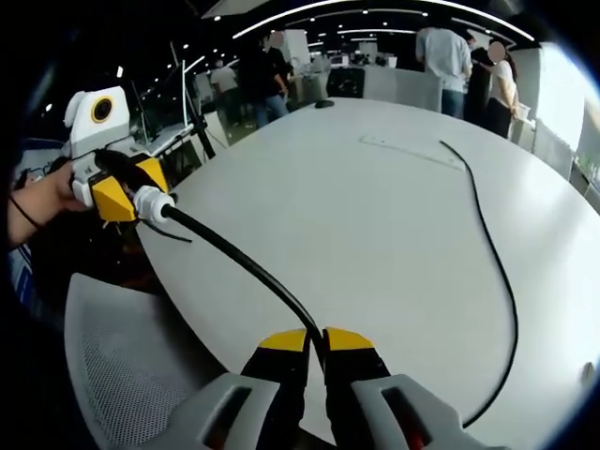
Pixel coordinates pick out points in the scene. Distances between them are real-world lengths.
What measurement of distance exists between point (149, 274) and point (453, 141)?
3.795ft

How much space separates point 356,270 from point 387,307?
6.4 cm

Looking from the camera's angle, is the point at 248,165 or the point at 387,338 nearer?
the point at 387,338

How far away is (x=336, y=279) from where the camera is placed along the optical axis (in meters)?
0.25

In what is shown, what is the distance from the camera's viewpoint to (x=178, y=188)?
0.51 meters

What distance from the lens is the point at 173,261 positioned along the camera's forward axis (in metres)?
0.31

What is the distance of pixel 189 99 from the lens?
51.8 centimetres

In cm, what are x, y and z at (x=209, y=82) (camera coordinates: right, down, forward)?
(-198.6, -302.8, 274.7)

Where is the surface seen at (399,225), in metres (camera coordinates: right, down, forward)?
(0.144, -0.011, 0.289)

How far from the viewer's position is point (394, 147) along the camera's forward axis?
18.21 inches

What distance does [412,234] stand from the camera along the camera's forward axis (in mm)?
273

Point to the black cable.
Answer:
[235, 258]

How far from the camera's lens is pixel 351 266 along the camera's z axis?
0.26 metres

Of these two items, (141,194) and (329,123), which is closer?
(141,194)

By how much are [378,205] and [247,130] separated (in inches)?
143.36

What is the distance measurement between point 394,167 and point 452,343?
367 mm

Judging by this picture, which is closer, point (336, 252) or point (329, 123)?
point (336, 252)

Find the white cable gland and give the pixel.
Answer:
[151, 201]

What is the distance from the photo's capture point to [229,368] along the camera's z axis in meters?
0.18
